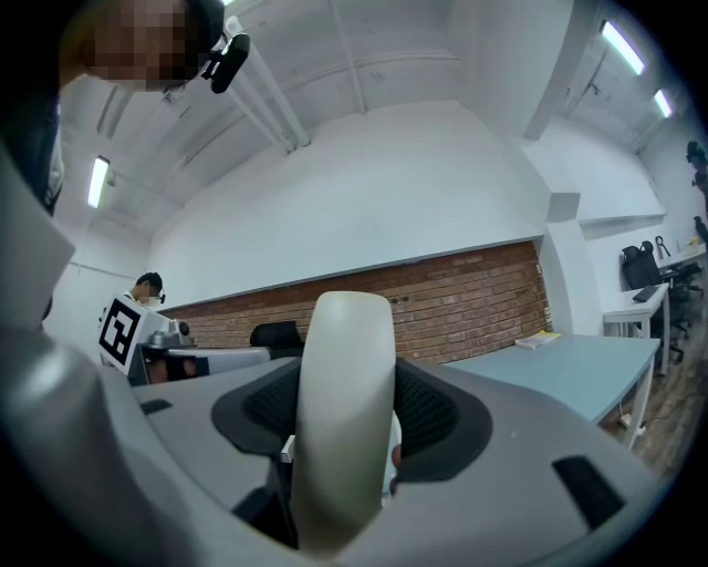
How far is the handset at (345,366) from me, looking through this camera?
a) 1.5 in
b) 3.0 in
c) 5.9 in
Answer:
b
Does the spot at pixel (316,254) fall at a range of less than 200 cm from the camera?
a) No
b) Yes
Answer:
b
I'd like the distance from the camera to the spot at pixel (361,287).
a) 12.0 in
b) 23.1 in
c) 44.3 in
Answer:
c
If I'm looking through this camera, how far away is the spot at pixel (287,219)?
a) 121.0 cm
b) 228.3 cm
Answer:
a
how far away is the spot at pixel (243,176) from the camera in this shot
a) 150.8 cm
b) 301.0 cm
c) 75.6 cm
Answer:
a
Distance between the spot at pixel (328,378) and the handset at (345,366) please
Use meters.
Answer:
0.010 m.
